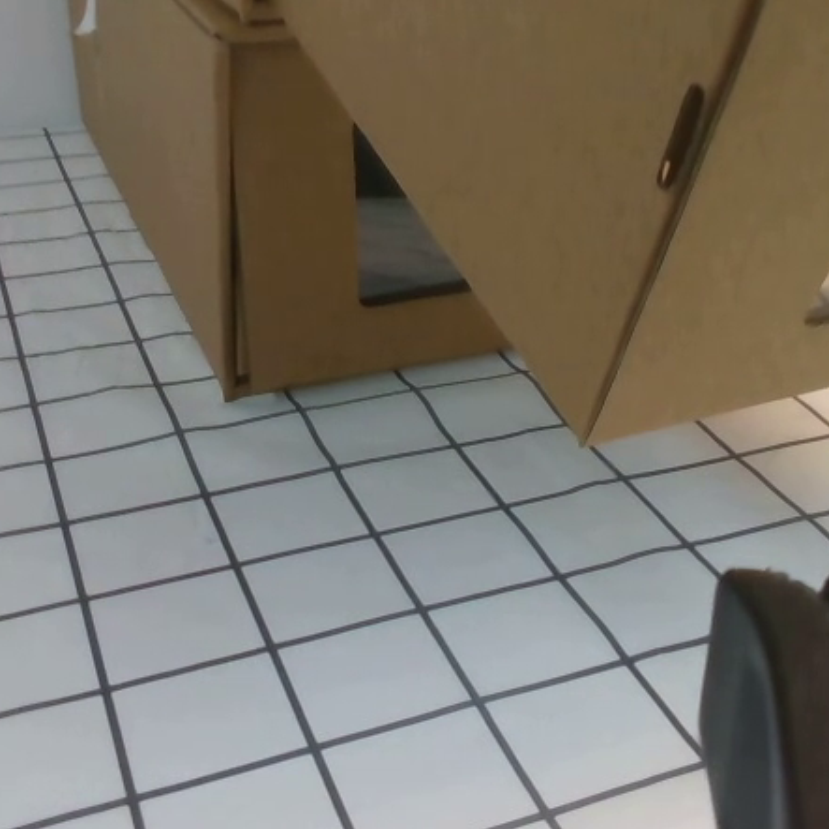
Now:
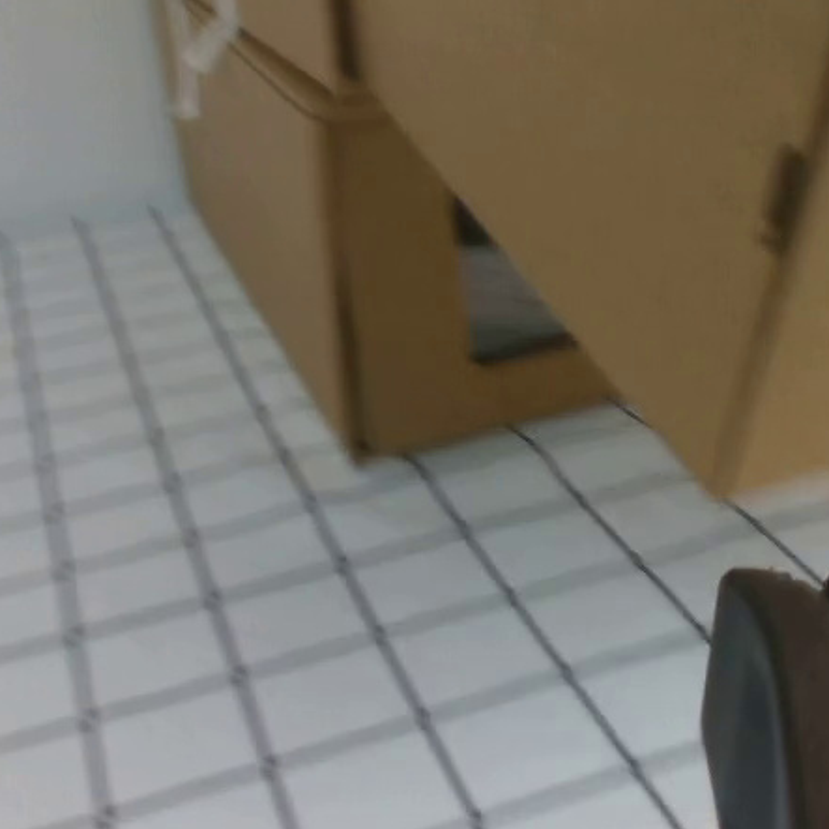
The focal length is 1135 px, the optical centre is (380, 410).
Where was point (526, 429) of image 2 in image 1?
[407, 372]
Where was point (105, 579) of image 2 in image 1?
out of view
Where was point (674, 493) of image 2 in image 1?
[545, 442]
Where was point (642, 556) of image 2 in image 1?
[506, 499]
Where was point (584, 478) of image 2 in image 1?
[459, 423]
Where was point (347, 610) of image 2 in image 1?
[208, 541]
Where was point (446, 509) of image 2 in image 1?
[319, 447]
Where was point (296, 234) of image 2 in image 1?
[181, 157]
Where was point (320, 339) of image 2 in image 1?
[202, 268]
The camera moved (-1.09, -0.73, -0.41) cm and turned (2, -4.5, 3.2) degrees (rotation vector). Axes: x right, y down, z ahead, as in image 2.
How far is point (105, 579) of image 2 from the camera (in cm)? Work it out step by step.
In image 1: out of view, so can't triangulate
Estimated depth ≈ 34.9 cm
